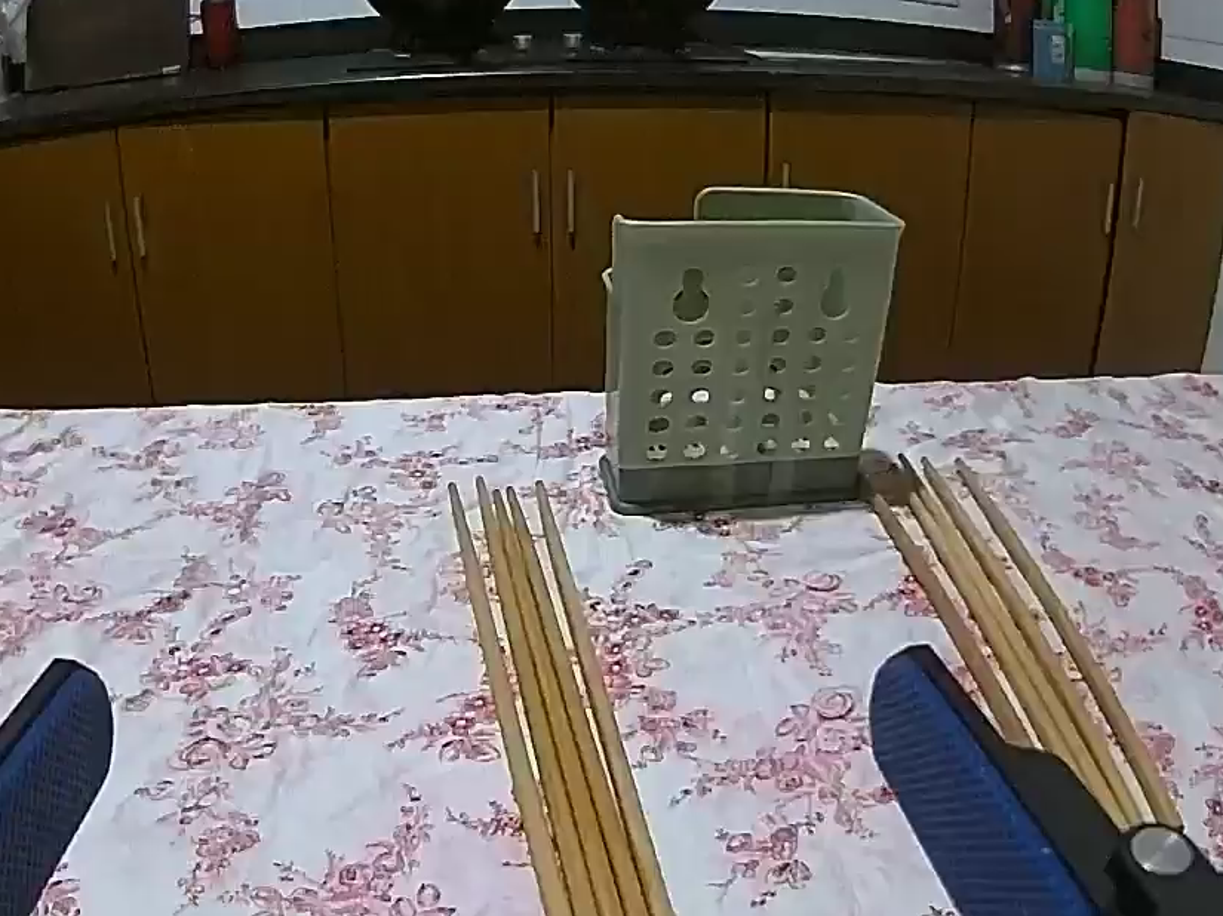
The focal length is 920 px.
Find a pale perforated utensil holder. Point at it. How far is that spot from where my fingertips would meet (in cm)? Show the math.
Where the fingertips would meet: pixel (490, 637), depth ~ 13.1 cm
Pale perforated utensil holder: pixel (746, 310), depth ~ 39.7 cm
Forward = object depth - fingertip depth = 39.7 - 13.1 = 26.6 cm
Right of the fingertips ~ 11.4 cm
Down from the fingertips ~ -7.4 cm
Distance = sqrt(forward**2 + right**2 + down**2) = sqrt(26.6**2 + 11.4**2 + (-7.4)**2) = 29.9 cm
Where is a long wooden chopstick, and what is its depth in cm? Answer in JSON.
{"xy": [1091, 670], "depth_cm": 29.8}
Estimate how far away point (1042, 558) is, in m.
0.378
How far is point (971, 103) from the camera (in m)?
1.478
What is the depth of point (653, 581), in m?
0.385
